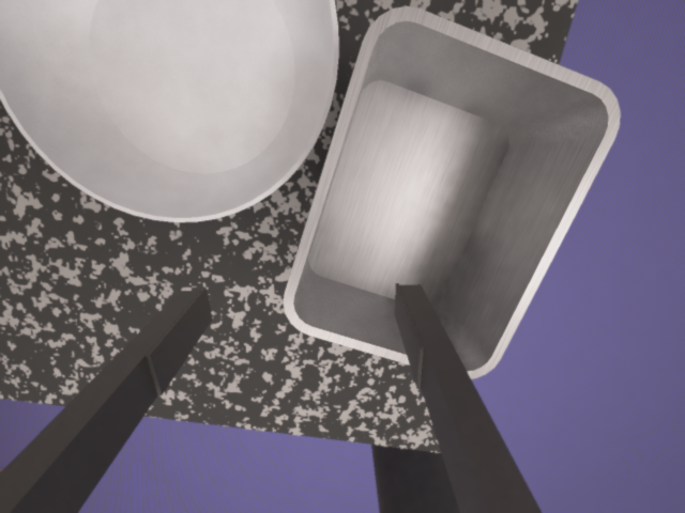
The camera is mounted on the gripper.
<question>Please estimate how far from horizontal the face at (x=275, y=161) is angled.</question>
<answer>43 deg</answer>
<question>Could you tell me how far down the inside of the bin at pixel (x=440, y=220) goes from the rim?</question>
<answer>7.1 cm</answer>
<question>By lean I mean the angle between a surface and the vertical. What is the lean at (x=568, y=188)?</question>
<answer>0 deg</answer>
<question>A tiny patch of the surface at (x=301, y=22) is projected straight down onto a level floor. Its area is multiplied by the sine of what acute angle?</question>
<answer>51 deg</answer>
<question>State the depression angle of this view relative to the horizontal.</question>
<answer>75 deg</answer>
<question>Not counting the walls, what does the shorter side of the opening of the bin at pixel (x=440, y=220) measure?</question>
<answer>9.3 cm</answer>
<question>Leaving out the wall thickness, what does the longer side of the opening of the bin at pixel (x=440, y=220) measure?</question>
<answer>12.2 cm</answer>
